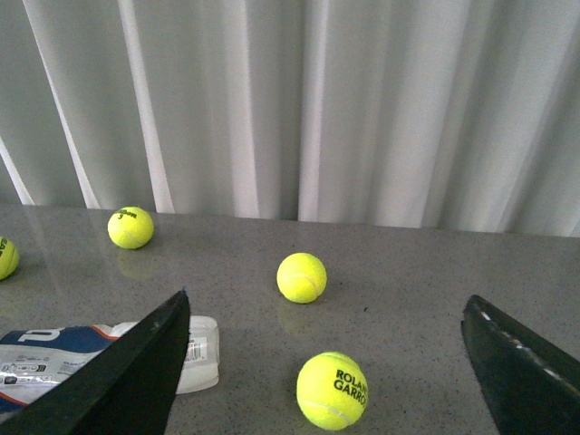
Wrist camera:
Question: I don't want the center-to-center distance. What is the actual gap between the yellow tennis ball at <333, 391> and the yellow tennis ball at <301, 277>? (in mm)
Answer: 128

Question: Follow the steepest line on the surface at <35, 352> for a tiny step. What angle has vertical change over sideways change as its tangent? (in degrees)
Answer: 5

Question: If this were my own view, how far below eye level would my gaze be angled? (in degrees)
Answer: 29

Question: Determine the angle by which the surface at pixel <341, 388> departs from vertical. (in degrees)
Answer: 51

